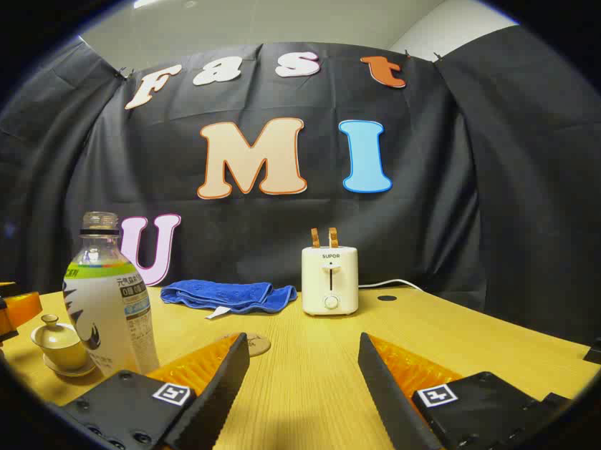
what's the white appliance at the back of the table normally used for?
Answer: Toasting bread
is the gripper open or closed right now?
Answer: The gripper is open.
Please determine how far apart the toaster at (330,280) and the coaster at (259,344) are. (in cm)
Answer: 21.5cm
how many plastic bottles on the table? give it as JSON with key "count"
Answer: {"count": 1}
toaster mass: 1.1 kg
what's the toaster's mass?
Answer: 1.1 kg
